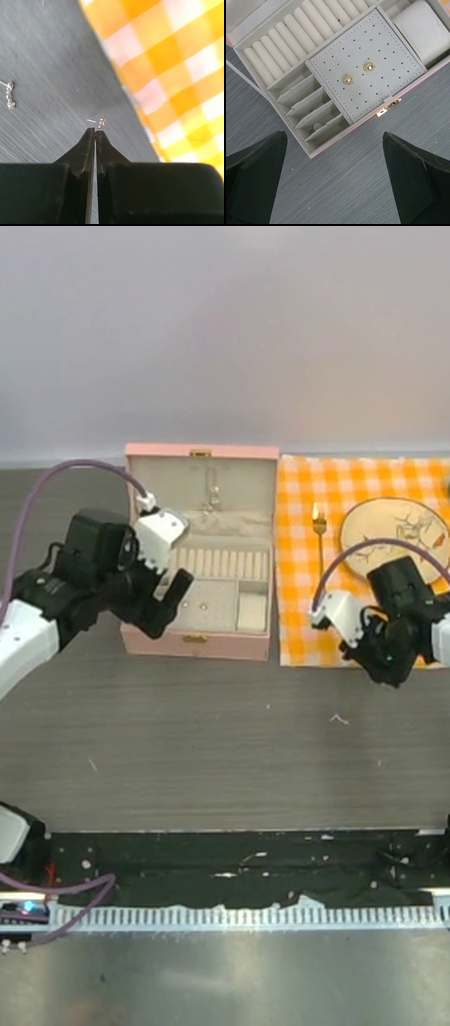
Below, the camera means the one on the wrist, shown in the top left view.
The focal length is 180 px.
(1) how far away is the point at 223,25 from the tiny silvery earring located at 100,122
No need to be exact. Use a full sentence.
Solution: Going straight from the tiny silvery earring located at 100,122 to the point at 223,25 covers 130 mm.
(2) How far is the point at 142,32 away from the point at 180,103? No need to be exact. Use a full sentence.
Solution: Going straight from the point at 142,32 to the point at 180,103 covers 76 mm.
(3) What distance separates the tiny silvery earring located at 100,122 from the camera? No need to be exact. Use a full sentence.
Solution: The depth at the tiny silvery earring located at 100,122 is 181 mm.
(4) How far away does the point at 163,108 sit from the point where this was shot? No need to be exact. Use a full sentence.
Solution: The distance between the lens and the point at 163,108 is 174 mm.
